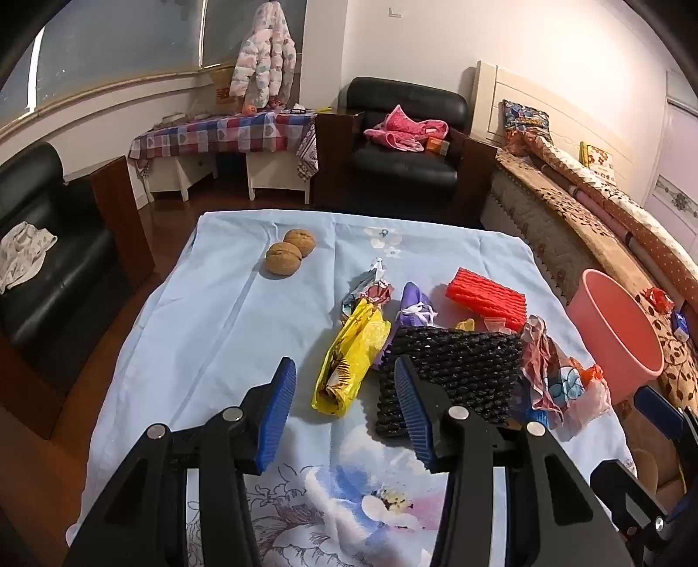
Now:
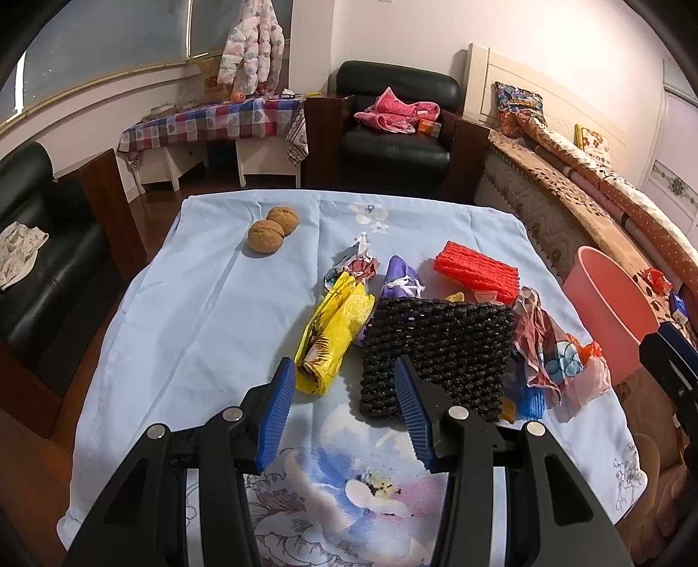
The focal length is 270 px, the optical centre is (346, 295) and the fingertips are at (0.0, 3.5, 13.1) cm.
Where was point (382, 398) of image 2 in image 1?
[398, 420]
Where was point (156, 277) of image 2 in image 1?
[174, 294]
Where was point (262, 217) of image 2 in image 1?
[279, 239]
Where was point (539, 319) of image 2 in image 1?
[544, 346]
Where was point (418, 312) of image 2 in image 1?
[434, 341]
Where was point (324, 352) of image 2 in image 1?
[346, 377]
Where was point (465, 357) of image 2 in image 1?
[476, 382]
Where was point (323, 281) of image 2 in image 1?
[341, 306]
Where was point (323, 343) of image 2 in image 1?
[344, 368]
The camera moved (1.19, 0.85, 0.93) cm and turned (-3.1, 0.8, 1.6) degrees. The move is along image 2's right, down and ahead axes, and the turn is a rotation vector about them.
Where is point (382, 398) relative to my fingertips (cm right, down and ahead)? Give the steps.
In image 1: (398, 420)
Lens distortion: too large to triangulate
Depth ≈ 16.0 cm
Right of the camera ≈ 2.3 cm
Down from the camera ≈ 6.5 cm
From the fingertips = (right, down, depth) − fingertips = (2.3, 6.5, 16.0) − (0.0, 3.5, 13.1) = (2.3, 3.0, 2.9) cm
Would closing now pinch that exact spot? no
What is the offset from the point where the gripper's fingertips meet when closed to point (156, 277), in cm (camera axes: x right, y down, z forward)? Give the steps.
In image 1: (174, 294)
Lens distortion: too large to triangulate
Depth ≈ 21.5 cm
Right of the camera ≈ -18.5 cm
Down from the camera ≈ -1.8 cm
From the fingertips = (right, down, depth) − fingertips = (-18.5, -1.8, 21.5) − (0.0, 3.5, 13.1) = (-18.5, -5.3, 8.4) cm
Would closing now pinch that exact spot? no
